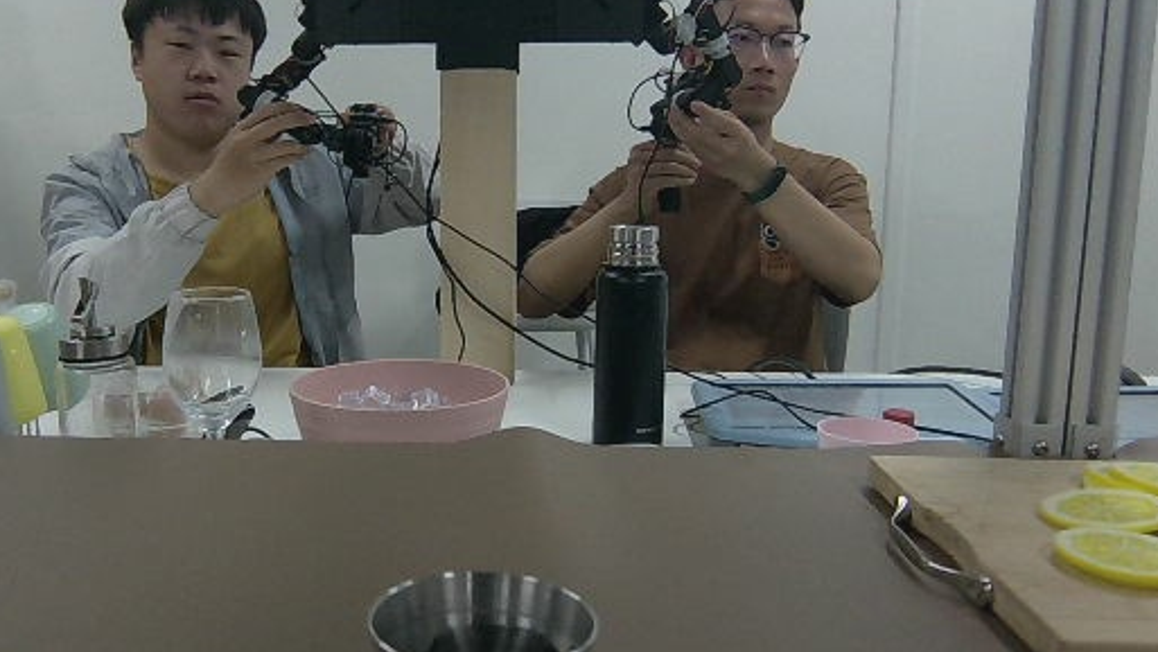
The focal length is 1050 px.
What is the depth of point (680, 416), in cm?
117.5
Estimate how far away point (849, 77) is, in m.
2.517
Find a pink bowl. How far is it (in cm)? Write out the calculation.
Position in the image: (459, 418)
Opposite edges: (292, 400), (504, 400)
Span in the image = 504 - 292 = 212 px
Actual span ≈ 17.8 cm
Depth = focal length * actual span / span in the image = 1050 * 17.8 / 212 = 88.2 cm
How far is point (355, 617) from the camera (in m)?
0.471
